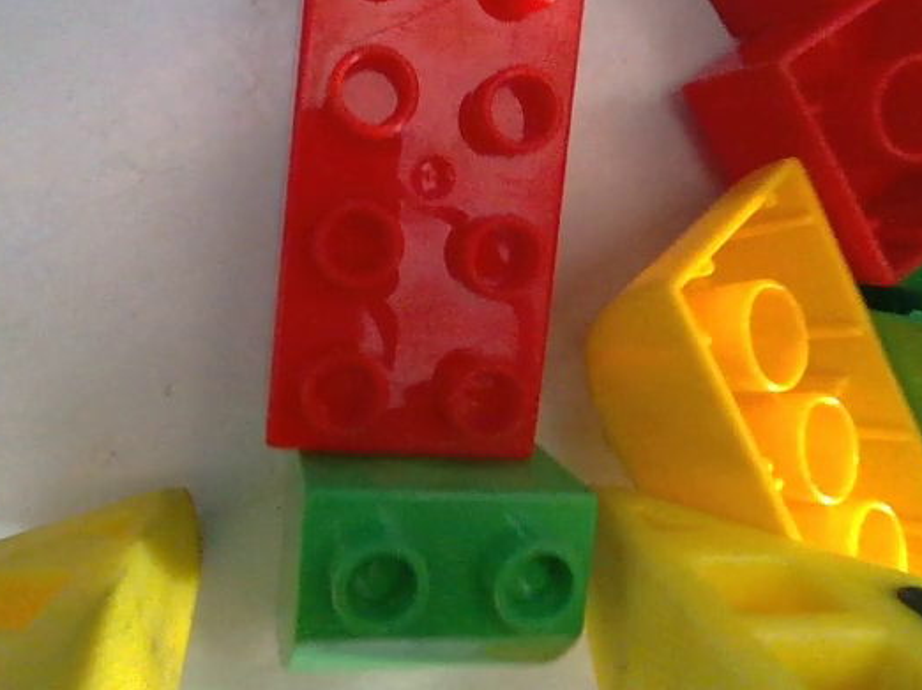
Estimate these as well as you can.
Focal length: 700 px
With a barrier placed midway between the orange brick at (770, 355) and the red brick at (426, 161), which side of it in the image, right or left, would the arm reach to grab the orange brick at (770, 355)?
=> right
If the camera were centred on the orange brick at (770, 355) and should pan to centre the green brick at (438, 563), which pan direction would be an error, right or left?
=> right
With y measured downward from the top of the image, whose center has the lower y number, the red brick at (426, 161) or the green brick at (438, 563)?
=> the red brick
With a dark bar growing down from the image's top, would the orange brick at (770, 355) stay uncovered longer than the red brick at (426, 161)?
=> yes
